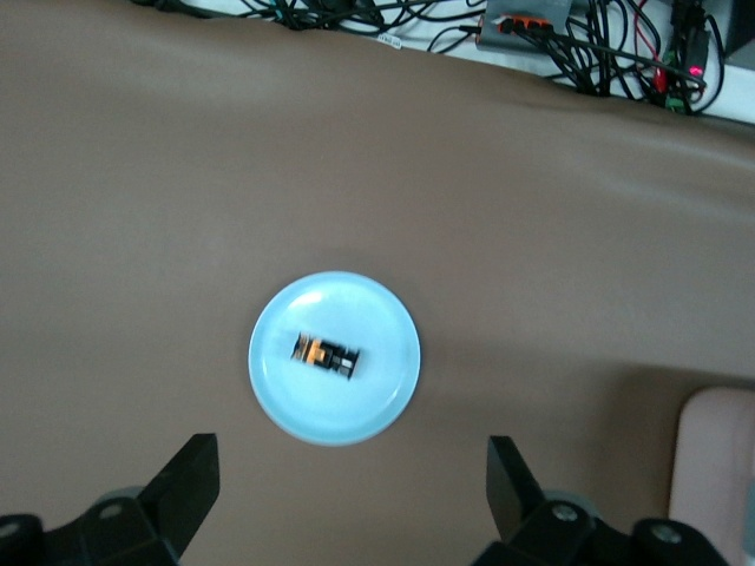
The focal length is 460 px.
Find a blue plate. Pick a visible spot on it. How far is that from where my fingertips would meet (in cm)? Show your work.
Where the fingertips would meet: at (352, 460), depth ≈ 16.4 cm
Blue plate: at (323, 407), depth ≈ 50.8 cm
Forward = object depth - fingertip depth = 50.8 - 16.4 = 34.4 cm
Right of the fingertips ≈ -5.4 cm
Down from the fingertips ≈ 7.0 cm
Total distance = √(forward² + right² + down²) = √(34.4² + (-5.4)² + 7.0²) = 35.5 cm
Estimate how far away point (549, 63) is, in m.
0.550
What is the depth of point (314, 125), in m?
0.523
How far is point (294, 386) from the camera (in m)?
0.507
